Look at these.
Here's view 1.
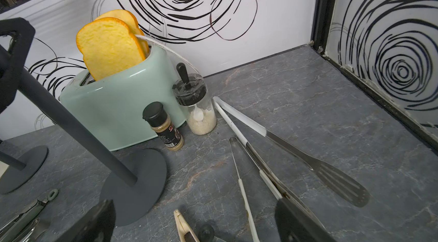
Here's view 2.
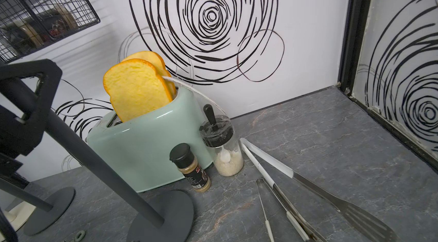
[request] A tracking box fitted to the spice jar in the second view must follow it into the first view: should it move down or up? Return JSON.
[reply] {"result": "up"}
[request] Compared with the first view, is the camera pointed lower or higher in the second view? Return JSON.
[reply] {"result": "higher"}
